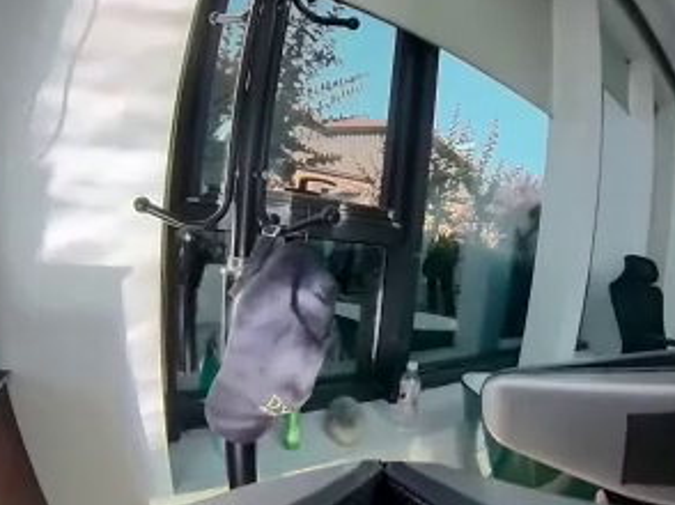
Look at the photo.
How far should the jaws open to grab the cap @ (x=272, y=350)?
Roughly 10.9 centimeters
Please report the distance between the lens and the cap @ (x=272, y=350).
Roughly 37.1 centimeters
